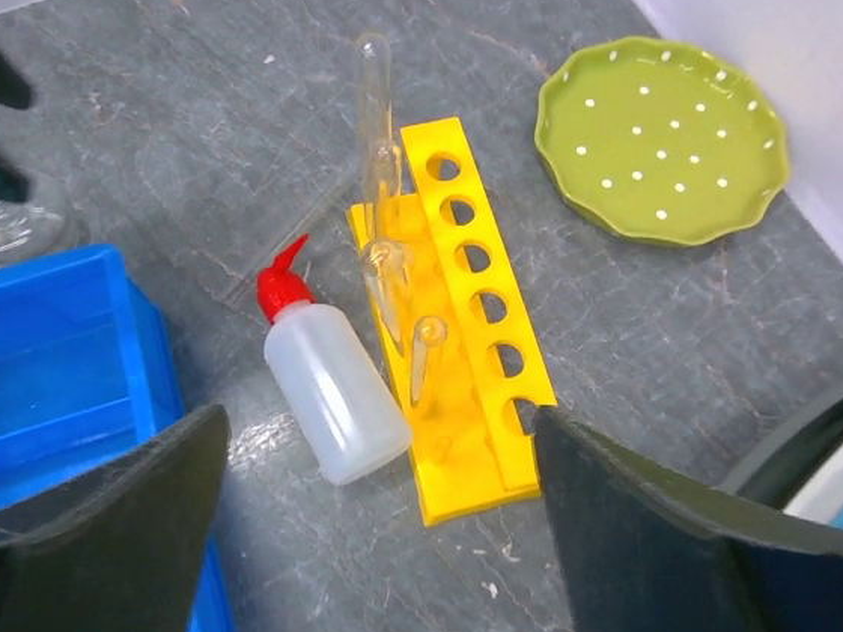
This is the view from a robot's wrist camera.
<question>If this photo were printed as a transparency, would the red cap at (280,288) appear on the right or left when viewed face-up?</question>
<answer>left</answer>
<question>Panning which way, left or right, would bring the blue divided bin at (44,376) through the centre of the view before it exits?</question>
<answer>left</answer>
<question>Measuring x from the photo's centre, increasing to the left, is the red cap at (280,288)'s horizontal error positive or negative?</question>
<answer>positive</answer>
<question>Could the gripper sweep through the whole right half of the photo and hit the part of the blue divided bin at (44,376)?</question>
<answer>no</answer>
